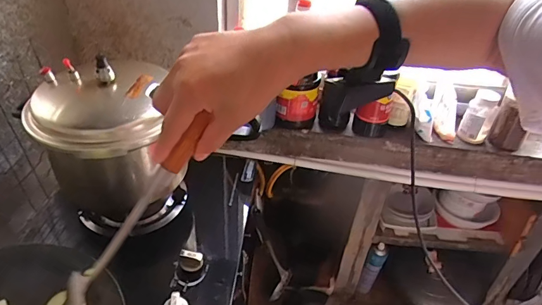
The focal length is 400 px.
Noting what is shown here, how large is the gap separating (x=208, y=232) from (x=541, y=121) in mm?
968

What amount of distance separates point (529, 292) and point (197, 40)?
1.500 m

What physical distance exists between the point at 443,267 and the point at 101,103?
4.059 ft

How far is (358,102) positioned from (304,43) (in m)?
0.101

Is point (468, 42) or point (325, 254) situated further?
point (325, 254)

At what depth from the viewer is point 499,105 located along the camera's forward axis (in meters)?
0.912

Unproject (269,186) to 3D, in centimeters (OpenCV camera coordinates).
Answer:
(-0.4, 9.4, 111.0)

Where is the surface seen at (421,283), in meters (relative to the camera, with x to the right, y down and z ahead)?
(0.548, 0.476, 1.452)

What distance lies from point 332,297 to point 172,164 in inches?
47.37

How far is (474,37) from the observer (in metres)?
0.355

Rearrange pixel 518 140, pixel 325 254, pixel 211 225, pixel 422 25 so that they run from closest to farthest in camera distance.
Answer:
1. pixel 422 25
2. pixel 518 140
3. pixel 211 225
4. pixel 325 254

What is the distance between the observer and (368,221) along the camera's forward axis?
1312 millimetres

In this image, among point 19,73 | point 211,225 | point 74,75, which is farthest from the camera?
point 211,225

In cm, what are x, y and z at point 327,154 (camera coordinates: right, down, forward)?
(14.1, 0.6, 100.0)

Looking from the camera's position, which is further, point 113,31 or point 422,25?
point 113,31

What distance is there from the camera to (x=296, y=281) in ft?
4.748

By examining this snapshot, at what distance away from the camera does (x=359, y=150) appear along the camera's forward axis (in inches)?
38.37

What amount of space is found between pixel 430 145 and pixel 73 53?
0.881m

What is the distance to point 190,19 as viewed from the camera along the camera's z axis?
2.936ft

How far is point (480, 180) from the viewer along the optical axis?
1.002 m

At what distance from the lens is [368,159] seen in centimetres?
98.8

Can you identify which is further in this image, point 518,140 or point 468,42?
point 518,140

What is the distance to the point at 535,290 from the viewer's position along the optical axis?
53.02 inches
